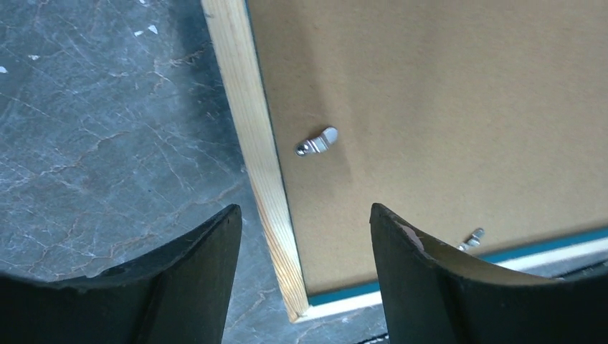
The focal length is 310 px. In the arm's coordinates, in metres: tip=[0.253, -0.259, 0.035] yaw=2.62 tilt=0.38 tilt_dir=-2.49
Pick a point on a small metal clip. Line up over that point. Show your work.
Small metal clip: at (311, 146)
Going straight down, the gripper lands at: (297, 180)
Gap right in the image ≈ 0.009 m
Gap up in the image ≈ 0.021 m
Image right, in the arm's axes = (cos(yaw), sin(yaw)) = (cos(2.62), sin(2.62)) = (-0.867, 0.498)
Image up, in the arm's axes = (-sin(yaw), cos(yaw)) = (-0.498, -0.867)
Move = gap right · image right + gap up · image up = 0.009 · (-0.867, 0.498) + 0.021 · (-0.498, -0.867) = (-0.018, -0.014) m
Target = tip + move = (0.253, -0.259) + (-0.018, -0.014) = (0.235, -0.273) m
Length of the move = √((-0.018)² + (-0.014)²) = 0.023 m
Lined up already (within 0.02 m)? 0.023 ≥ 0.02, so no
